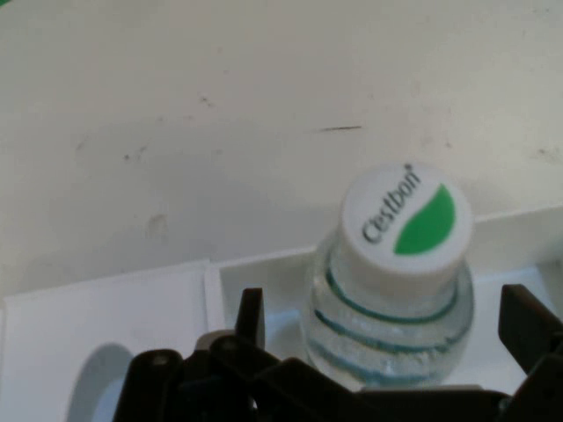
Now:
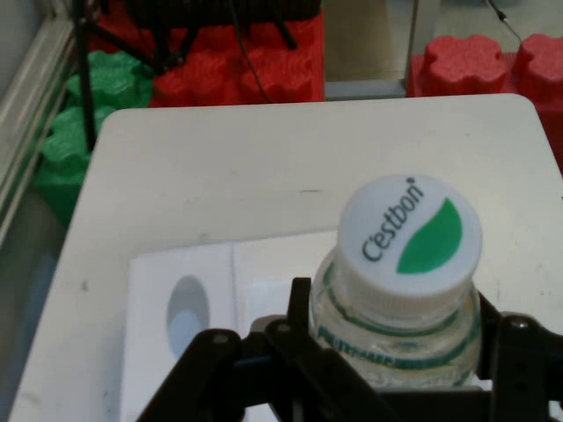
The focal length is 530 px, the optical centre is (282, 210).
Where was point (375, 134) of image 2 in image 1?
[439, 25]
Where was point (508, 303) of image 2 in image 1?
out of view
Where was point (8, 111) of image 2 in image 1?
out of view
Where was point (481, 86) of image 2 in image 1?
out of view
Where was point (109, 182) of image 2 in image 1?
out of view
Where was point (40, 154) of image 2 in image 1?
out of view
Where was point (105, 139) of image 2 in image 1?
out of view
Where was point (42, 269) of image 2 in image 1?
out of view
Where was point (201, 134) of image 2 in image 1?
[144, 37]
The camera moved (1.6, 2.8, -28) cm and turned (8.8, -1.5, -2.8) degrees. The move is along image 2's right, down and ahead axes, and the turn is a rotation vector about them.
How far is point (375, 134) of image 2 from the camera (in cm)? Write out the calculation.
Same point in image 1: (439, 25)
Lens distortion: small
With the camera's turn undone = (439, 25) rotated by (-8.8, 1.5, 2.8) degrees = (454, 119)
Parallax in x = 454 - 375 = 79 px
Pixels from centre = 454 - 282 = 172 px
Depth = (focal length × move right - pixels from centre × move ahead) / parallax = (530 × 1.6 - 172 × (-28)) / 79 = (848 - (-4816)) / 79 = 5664 / 79 = 71.7 cm
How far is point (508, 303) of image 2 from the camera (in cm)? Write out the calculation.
Same point in image 1: out of view, so can't triangulate
Depth by eye ≈ 55.0 cm
